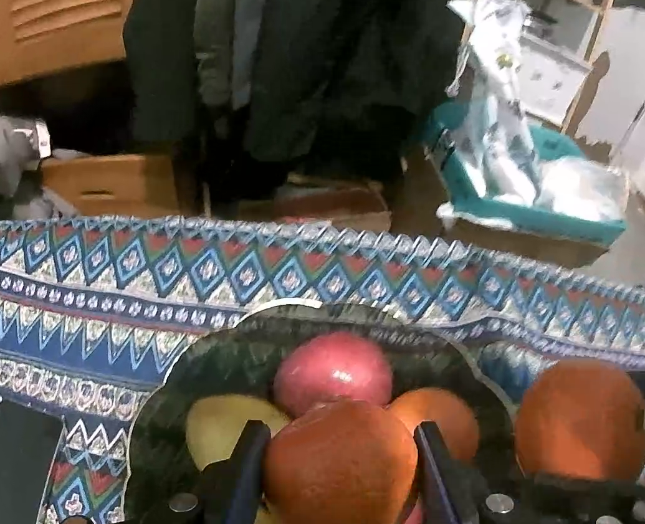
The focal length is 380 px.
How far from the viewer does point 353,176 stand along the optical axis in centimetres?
78.5

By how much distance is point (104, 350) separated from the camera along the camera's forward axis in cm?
26.9

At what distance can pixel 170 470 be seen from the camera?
0.193 metres

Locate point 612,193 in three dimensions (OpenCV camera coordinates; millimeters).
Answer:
(493, -145, 517)

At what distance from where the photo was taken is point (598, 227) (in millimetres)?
521

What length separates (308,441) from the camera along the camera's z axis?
91 mm

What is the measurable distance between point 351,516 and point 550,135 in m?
0.850

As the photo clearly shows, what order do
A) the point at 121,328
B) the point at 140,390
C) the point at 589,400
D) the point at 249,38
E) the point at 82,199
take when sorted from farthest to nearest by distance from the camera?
the point at 82,199 > the point at 249,38 > the point at 121,328 > the point at 140,390 > the point at 589,400

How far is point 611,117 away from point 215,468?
2110 mm

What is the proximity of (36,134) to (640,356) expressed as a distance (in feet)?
3.623

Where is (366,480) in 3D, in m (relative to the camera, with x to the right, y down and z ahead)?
(0.011, 0.054, 0.084)

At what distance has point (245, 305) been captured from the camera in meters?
0.308

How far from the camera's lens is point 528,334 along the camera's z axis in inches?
11.83

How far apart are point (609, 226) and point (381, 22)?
494 mm

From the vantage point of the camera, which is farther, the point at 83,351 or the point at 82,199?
the point at 82,199

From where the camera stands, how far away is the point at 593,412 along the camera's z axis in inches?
3.92

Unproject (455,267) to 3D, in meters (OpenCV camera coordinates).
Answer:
(0.126, 0.003, 0.347)

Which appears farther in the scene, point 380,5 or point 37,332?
point 380,5

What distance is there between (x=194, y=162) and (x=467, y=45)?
57.0 centimetres

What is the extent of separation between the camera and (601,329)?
1.095 feet

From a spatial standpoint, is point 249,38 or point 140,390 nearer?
point 140,390

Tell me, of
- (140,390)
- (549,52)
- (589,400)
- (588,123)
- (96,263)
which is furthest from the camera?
(588,123)

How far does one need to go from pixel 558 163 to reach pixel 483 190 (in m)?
0.151
